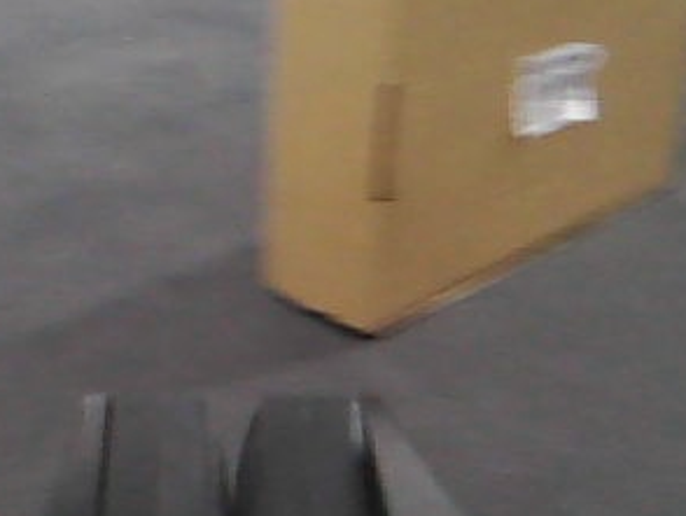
farther object (the spot at pixel 227,178 | the spot at pixel 467,484):
spot at pixel 227,178
more remote of the spot at pixel 523,372 and the spot at pixel 565,180:
spot at pixel 565,180
the spot at pixel 131,265 z-depth (centimeters):
50.9
